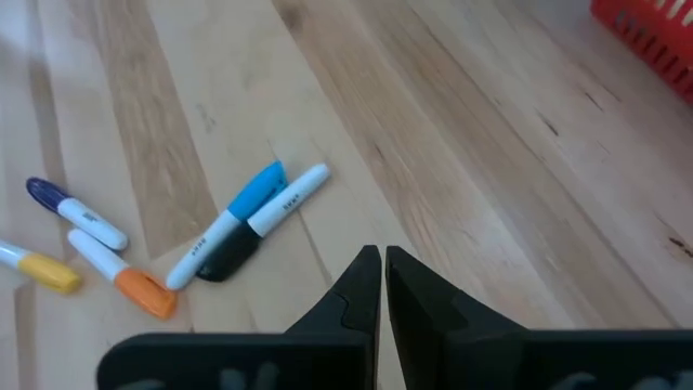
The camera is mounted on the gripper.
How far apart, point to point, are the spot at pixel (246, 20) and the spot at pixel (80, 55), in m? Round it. Close to 0.14 meters.
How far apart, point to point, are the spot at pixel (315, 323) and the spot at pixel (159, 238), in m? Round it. Close to 0.18 meters.
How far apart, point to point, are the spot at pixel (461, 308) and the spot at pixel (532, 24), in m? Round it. Close to 0.20 meters.
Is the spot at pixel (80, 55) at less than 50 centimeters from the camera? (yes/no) Yes
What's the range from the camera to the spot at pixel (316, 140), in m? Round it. Estimated at 0.21 meters.
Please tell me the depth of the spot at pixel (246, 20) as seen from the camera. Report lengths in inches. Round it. That's 10 inches.
